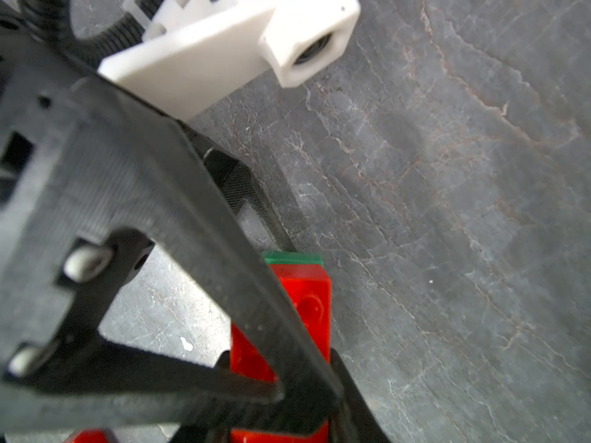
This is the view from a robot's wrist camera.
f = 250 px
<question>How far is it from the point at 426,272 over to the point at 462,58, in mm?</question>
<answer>126</answer>
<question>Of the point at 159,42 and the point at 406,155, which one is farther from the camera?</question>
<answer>point at 406,155</answer>
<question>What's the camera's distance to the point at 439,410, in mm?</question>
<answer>171</answer>
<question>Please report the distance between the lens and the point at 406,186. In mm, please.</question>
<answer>166</answer>
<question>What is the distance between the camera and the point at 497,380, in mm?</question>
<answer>168</answer>
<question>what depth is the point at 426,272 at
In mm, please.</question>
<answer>168</answer>
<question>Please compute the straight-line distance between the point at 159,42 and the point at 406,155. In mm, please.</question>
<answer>146</answer>
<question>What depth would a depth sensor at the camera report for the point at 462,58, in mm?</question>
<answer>160</answer>
